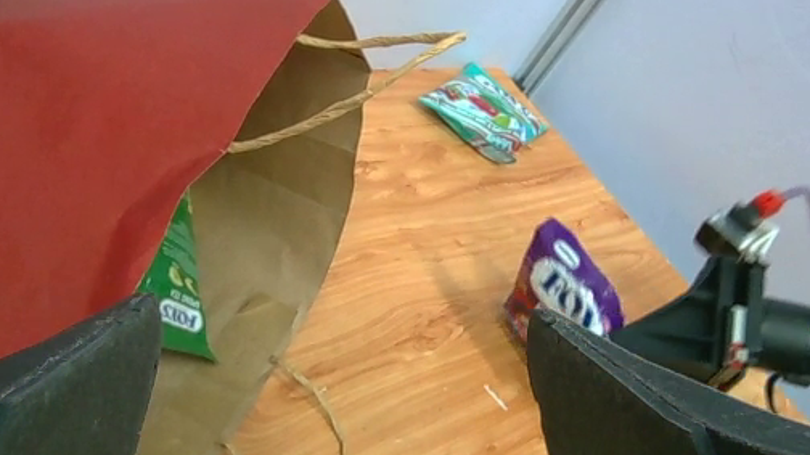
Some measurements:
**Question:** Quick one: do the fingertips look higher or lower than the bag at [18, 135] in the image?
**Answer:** The fingertips are lower in the image.

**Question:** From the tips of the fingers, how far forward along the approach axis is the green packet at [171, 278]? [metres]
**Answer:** Estimated 0.163 metres.

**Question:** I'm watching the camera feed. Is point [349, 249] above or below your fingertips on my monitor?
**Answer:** In the frame, point [349, 249] is above the fingertips.

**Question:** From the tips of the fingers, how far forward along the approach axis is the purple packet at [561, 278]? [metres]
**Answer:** Estimated 0.212 metres.

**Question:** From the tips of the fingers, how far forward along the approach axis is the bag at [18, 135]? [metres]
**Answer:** Estimated 0.119 metres.

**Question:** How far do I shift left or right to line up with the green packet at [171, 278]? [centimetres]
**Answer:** Roughly 11.8 centimetres to the left for the green packet at [171, 278].

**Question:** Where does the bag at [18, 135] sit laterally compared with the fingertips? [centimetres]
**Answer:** 14.1 centimetres to the left, approximately.

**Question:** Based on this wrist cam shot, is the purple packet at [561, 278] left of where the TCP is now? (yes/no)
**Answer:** No.

